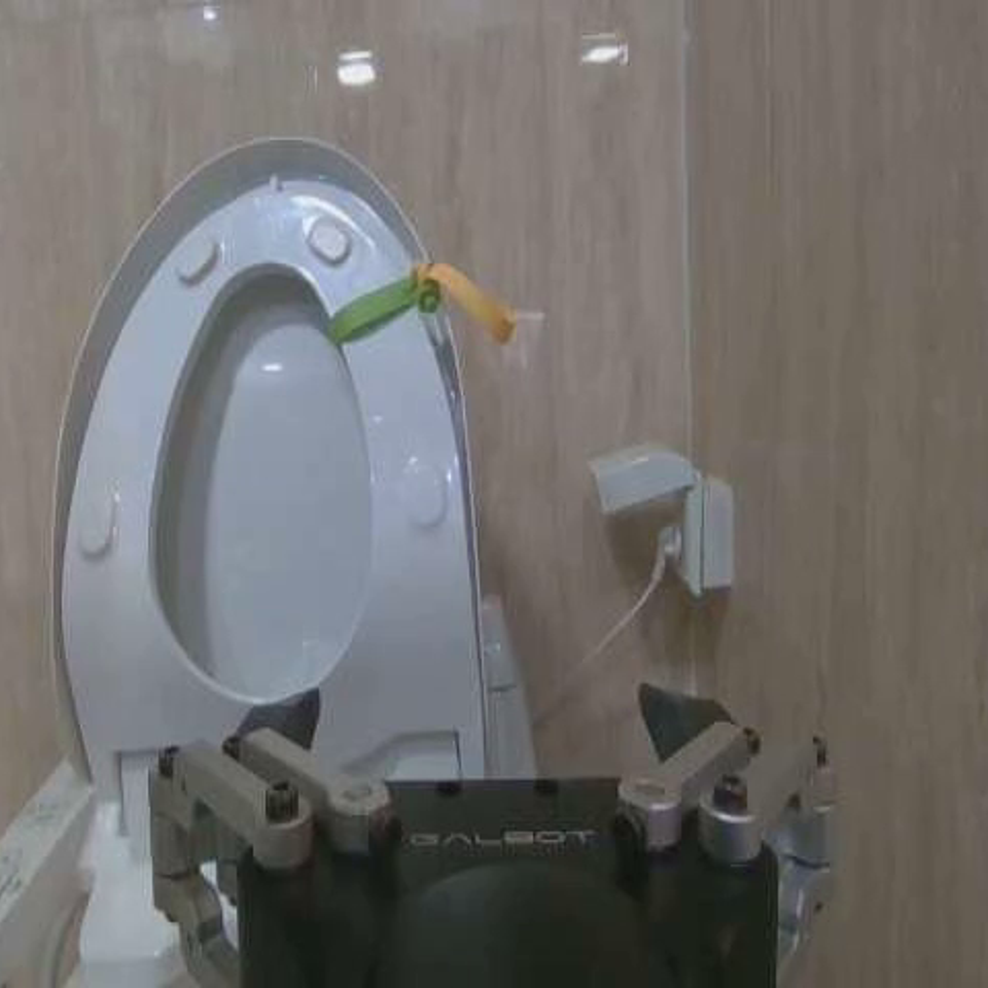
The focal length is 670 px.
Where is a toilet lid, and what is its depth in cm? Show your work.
Location: (266, 513)
Edges: (59, 474), (466, 451)
Span in the image = √((466 - 59)² + (474 - 451)²) = 408 px
Actual span ≈ 37.1 cm
Depth = focal length · actual span / span in the image = 670 · 37.1 / 408 = 60.9 cm
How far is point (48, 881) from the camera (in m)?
0.60
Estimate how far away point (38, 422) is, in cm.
94.2
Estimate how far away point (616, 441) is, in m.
0.92
